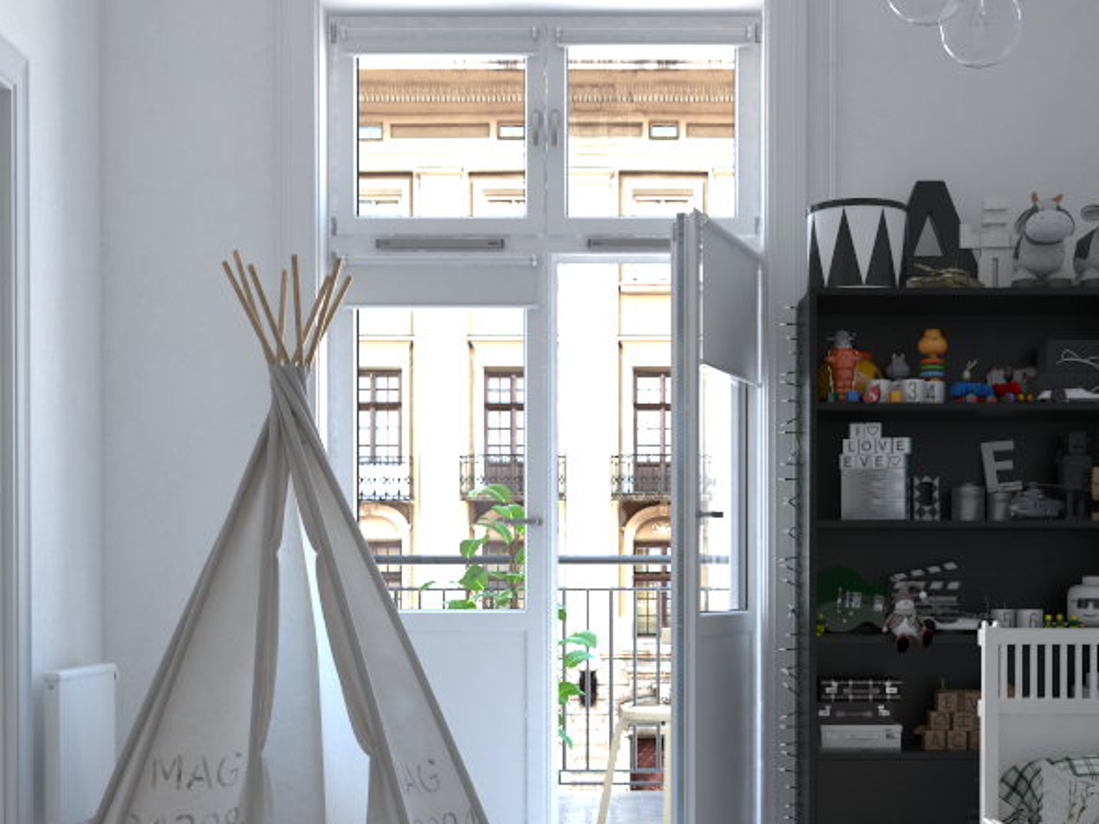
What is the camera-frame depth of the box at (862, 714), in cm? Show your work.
Edges: (816, 712), (897, 712)
Real size across the view ~ 22.2 cm
Size in the image = 897 - 816 = 81 px
Focal length ~ 1660 px
Distance = focal length * real size / size in the image = 1660 * 22.2 / 81 = 455.0 cm
